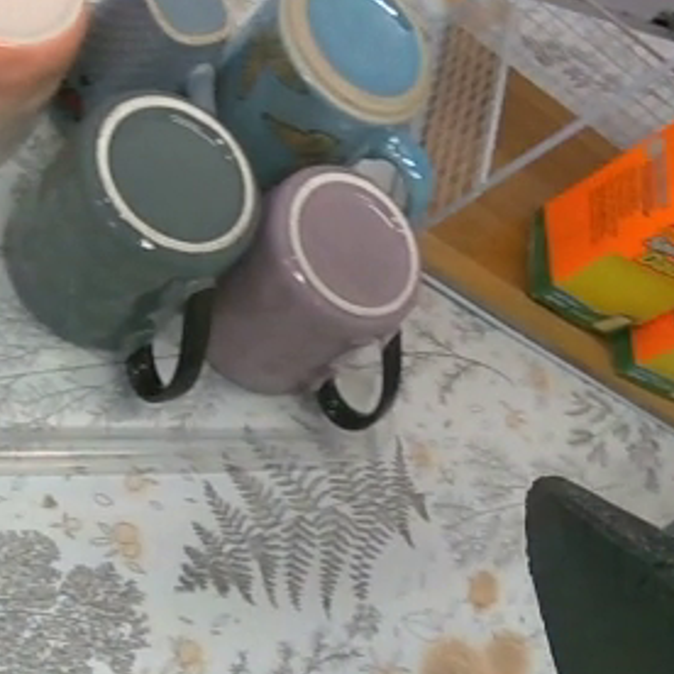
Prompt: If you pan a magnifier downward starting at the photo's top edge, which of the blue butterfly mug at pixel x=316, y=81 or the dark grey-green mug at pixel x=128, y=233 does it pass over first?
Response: the blue butterfly mug

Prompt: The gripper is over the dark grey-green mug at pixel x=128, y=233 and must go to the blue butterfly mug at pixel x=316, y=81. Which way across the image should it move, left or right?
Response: right

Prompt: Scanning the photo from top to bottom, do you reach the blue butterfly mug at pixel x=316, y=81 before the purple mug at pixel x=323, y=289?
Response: yes

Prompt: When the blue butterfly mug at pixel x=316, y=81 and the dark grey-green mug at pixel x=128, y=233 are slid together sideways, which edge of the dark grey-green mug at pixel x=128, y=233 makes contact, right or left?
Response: right

